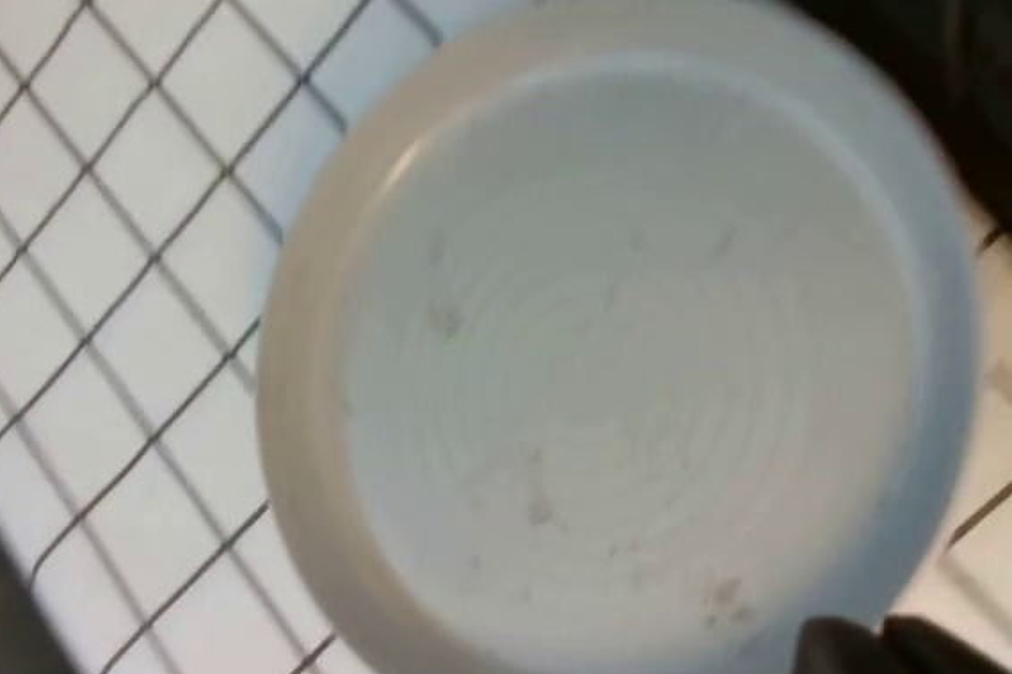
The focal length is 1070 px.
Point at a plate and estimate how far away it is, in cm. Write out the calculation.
Location: (621, 347)
Endpoints: (257, 405), (978, 340)
Apparent size = √((978 − 257)² + (405 − 340)²) = 724 px
True size ≈ 21.5 cm
Distance from the camera = focal length × true size / apparent size = 1070 × 21.5 / 724 = 31.8 cm
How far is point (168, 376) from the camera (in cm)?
40.3
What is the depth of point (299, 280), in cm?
35.7
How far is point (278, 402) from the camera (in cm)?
35.9
